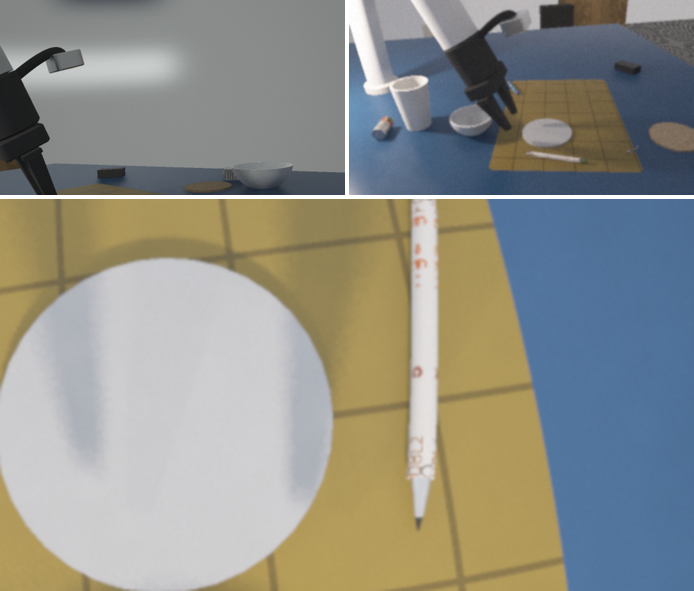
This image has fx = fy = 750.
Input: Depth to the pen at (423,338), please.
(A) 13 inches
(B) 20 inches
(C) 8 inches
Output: C
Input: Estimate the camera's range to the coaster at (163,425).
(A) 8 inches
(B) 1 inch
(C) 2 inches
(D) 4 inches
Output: A
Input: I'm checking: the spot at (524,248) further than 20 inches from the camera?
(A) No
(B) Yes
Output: A
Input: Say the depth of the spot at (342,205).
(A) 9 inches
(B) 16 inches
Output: A
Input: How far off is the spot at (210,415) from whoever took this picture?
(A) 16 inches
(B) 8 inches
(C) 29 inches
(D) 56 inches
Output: B
